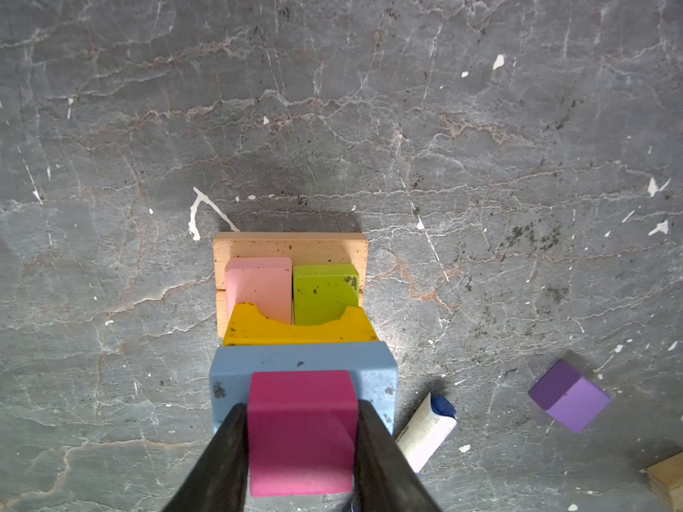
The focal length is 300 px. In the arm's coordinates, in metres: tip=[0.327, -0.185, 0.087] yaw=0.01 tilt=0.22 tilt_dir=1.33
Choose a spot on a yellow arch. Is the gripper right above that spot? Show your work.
Yellow arch: pixel (290, 330)
Where the gripper would land: (298, 425)
Gap right in the image ≈ -0.002 m
Gap up in the image ≈ 0.018 m
Image right, in the arm's axes = (cos(yaw), sin(yaw)) = (cos(0.01), sin(0.01)) = (1.000, 0.010)
Image up, in the arm's axes = (-sin(yaw), cos(yaw)) = (-0.010, 1.000)
Move = gap right × image right + gap up × image up = -0.002 × (1.000, 0.010) + 0.018 × (-0.010, 1.000) = (-0.002, 0.018) m
Target = tip + move = (0.327, -0.185) + (-0.002, 0.018) = (0.325, -0.167) m
Distance to move = √((-0.002)² + 0.018²) = 0.018 m
Lined up (within 0.02 m)? 0.018 < 0.02, so yes
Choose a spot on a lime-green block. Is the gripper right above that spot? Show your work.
Lime-green block: pixel (326, 294)
Where the gripper would land: (298, 425)
Gap right in the image ≈ 0.015 m
Gap up in the image ≈ 0.023 m
Image right, in the arm's axes = (cos(yaw), sin(yaw)) = (cos(0.01), sin(0.01)) = (1.000, 0.010)
Image up, in the arm's axes = (-sin(yaw), cos(yaw)) = (-0.010, 1.000)
Move = gap right × image right + gap up × image up = 0.015 × (1.000, 0.010) + 0.023 × (-0.010, 1.000) = (0.015, 0.023) m
Target = tip + move = (0.327, -0.185) + (0.015, 0.023) = (0.342, -0.162) m
Distance to move = √(0.015² + 0.023²) = 0.027 m
Lined up (within 0.02 m)? 0.027 ≥ 0.02, so no
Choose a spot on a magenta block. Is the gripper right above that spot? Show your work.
Magenta block: pixel (300, 443)
Where the gripper would land: (298, 425)
Gap right in the image ≈ -0.001 m
Gap up in the image ≈ 0.005 m (as if seen from straight overhead; perspective puts the point's pixel below the landing spot)
Image right, in the arm's axes = (cos(yaw), sin(yaw)) = (cos(0.01), sin(0.01)) = (1.000, 0.010)
Image up, in the arm's axes = (-sin(yaw), cos(yaw)) = (-0.010, 1.000)
Move = gap right × image right + gap up × image up = -0.001 × (1.000, 0.010) + 0.005 × (-0.010, 1.000) = (-0.001, 0.005) m
Target = tip + move = (0.327, -0.185) + (-0.001, 0.005) = (0.326, -0.180) m
Distance to move = √((-0.001)² + 0.005²) = 0.005 m
Lined up (within 0.02 m)? 0.005 < 0.02, so yes
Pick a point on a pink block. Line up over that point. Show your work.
Pink block: pixel (259, 286)
Where the gripper would land: (298, 425)
Gap right in the image ≈ -0.015 m
Gap up in the image ≈ 0.026 m
Image right, in the arm's axes = (cos(yaw), sin(yaw)) = (cos(0.01), sin(0.01)) = (1.000, 0.010)
Image up, in the arm's axes = (-sin(yaw), cos(yaw)) = (-0.010, 1.000)
Move = gap right × image right + gap up × image up = -0.015 × (1.000, 0.010) + 0.026 × (-0.010, 1.000) = (-0.015, 0.026) m
Target = tip + move = (0.327, -0.185) + (-0.015, 0.026) = (0.312, -0.159) m
Distance to move = √((-0.015)² + 0.026²) = 0.030 m
Lined up before the move (within 0.02 m)? 0.030 ≥ 0.02, so no
